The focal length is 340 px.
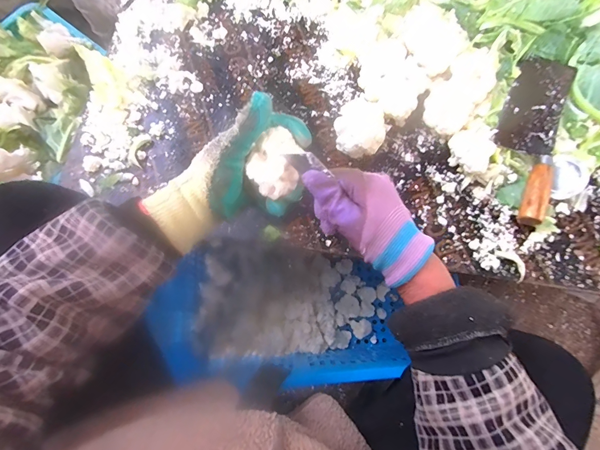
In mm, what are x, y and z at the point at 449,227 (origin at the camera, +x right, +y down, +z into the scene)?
(222, 3, 500)

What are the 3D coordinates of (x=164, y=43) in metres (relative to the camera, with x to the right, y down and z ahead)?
(-0.231, -0.308, 0.574)

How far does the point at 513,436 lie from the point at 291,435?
171mm

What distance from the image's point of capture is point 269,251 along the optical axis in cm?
82.8

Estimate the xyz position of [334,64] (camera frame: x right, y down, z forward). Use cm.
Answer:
(5.7, -27.0, 56.8)

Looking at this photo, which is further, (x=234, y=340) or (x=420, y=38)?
(x=234, y=340)

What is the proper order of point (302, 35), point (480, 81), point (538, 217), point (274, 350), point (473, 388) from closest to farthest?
point (473, 388) < point (538, 217) < point (480, 81) < point (302, 35) < point (274, 350)

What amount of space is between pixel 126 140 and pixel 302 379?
46.2 centimetres

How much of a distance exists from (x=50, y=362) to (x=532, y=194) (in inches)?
23.24

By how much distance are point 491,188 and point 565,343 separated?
618mm

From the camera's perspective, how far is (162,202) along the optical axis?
1.064 feet

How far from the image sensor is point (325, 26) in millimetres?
588

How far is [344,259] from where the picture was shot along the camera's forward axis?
0.831 meters

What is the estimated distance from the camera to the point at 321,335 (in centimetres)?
73.8

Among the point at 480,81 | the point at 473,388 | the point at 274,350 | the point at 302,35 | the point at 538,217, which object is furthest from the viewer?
the point at 274,350

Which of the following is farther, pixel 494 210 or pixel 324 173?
pixel 494 210

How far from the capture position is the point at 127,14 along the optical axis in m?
0.582

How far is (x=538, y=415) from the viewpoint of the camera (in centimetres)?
27.7

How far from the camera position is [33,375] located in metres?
0.262

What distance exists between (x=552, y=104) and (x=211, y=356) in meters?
0.786

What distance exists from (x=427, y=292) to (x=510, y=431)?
0.118 meters

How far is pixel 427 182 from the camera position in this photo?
518 mm
